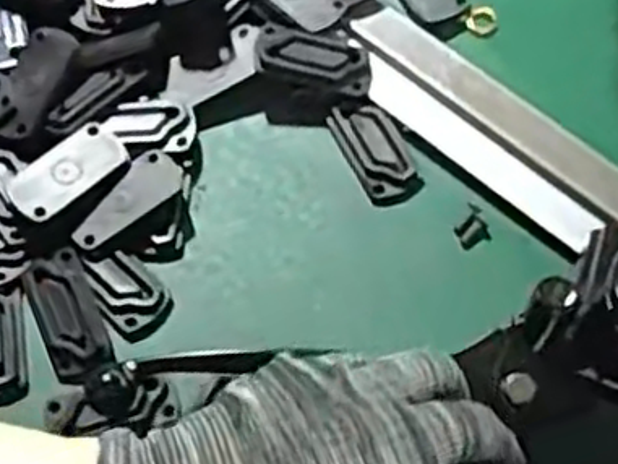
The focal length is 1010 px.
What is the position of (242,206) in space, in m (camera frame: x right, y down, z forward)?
(-0.027, -0.009, 0.412)

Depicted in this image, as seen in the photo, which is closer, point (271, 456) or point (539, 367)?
point (271, 456)

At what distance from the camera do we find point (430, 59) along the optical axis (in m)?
0.430

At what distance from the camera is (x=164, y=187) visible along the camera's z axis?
0.398m

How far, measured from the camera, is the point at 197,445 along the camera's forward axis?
27.3cm

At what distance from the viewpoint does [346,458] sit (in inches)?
10.20

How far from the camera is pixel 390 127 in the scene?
422 millimetres

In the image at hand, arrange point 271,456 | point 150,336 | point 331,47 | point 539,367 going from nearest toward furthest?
point 271,456, point 539,367, point 150,336, point 331,47

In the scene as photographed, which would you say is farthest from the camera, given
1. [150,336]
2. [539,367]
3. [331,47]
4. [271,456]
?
[331,47]

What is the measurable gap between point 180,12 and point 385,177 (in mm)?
106

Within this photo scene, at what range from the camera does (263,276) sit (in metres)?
0.400

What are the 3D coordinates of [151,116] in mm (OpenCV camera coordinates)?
(-64, -46, 411)

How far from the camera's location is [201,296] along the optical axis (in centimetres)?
39.3

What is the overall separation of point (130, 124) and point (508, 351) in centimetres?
17.5

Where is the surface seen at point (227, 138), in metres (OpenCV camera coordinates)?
(-0.034, -0.038, 0.423)

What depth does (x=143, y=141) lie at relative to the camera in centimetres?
40.7

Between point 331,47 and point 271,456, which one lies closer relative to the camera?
point 271,456

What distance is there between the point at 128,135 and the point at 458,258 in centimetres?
14.0

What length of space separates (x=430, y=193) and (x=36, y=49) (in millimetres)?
169

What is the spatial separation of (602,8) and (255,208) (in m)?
0.173

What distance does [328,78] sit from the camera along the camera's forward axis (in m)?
0.420

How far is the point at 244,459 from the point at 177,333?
0.410 ft

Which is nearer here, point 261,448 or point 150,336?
point 261,448
